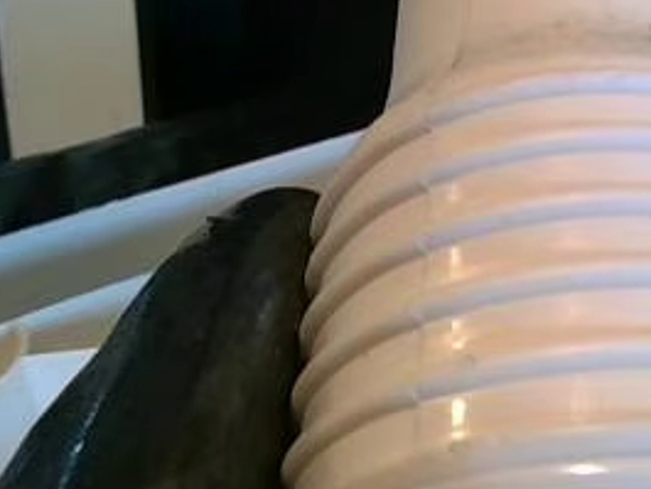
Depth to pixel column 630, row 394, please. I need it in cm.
6.0 centimeters
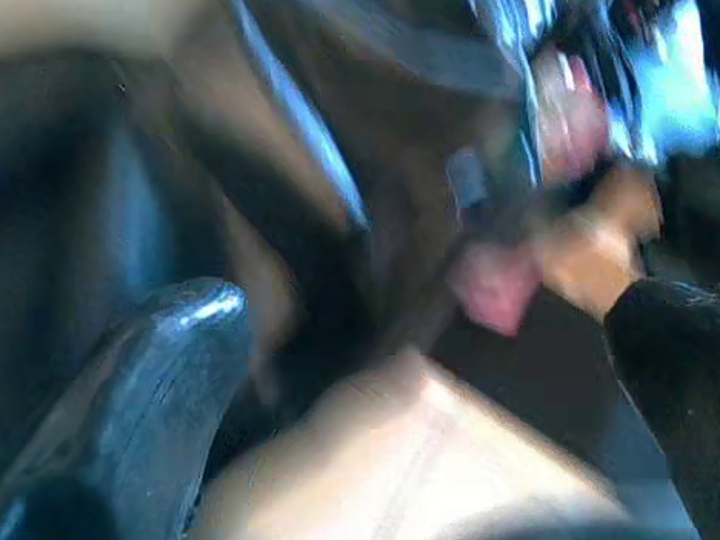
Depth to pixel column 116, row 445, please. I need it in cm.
6.5 centimeters
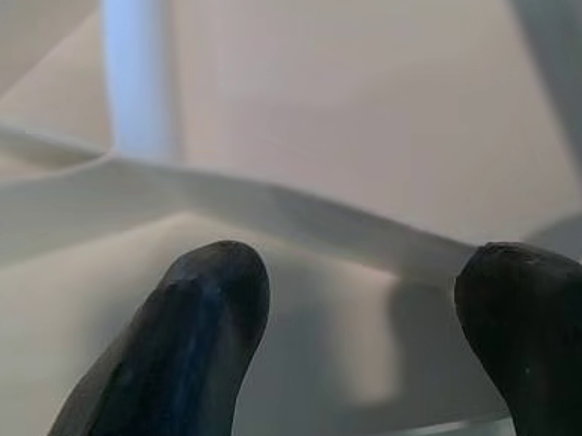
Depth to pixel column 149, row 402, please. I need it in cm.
6.3 centimeters
